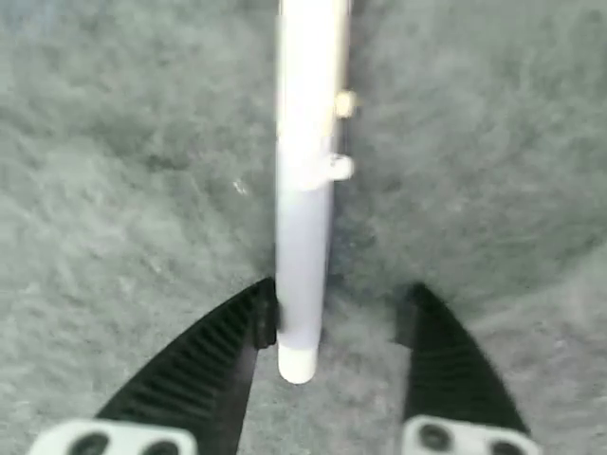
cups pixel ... Not in this picture.
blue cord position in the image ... Not visible.
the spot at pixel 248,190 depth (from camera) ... 10.3 cm.
